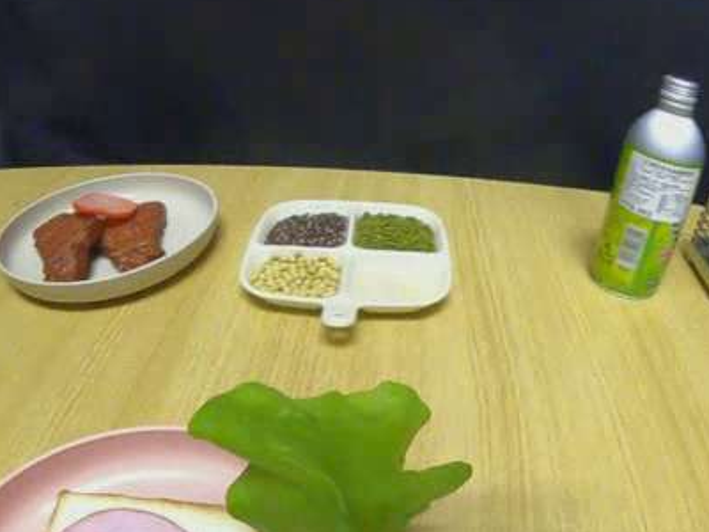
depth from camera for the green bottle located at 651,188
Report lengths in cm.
Close to 38.7 cm.
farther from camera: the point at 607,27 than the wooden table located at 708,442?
yep
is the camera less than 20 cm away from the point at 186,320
nope
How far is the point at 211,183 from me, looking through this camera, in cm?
The depth is 62.7 cm.
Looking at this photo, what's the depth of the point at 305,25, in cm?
It's 64.6 cm away.
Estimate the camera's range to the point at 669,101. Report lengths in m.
Its depth is about 0.366 m.
